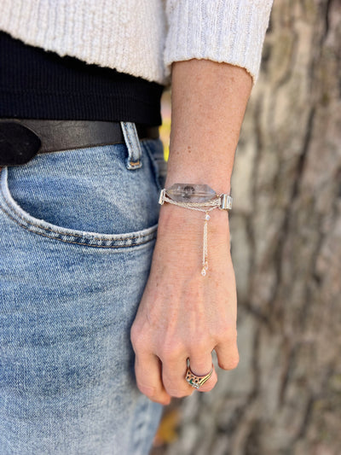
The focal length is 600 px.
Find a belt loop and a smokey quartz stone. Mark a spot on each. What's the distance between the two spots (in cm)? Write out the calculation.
Belt loop: at (132, 145), depth ≈ 53.4 cm
Smokey quartz stone: at (191, 193), depth ≈ 52.5 cm
Gap in the image plane ≈ 6.8 cm
Depth gap = 53.4 - 52.5 = 0.9 cm
Total distance = √(gap in the image plane² + depth gap²) = √(6.8² + 0.9²) = 6.9 cm
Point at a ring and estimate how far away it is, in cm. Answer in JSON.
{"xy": [196, 378], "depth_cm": 54.7}
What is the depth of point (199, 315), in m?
0.520
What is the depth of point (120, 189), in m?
0.529
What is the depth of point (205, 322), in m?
0.523
